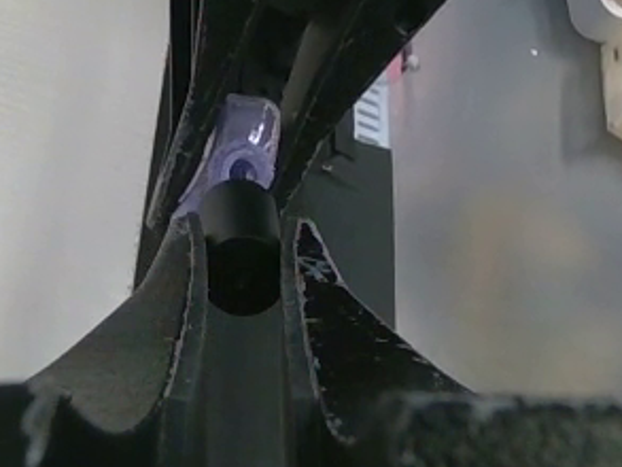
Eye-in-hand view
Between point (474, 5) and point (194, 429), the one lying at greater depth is point (474, 5).
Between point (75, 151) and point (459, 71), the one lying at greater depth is point (459, 71).
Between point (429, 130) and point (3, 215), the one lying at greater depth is point (429, 130).
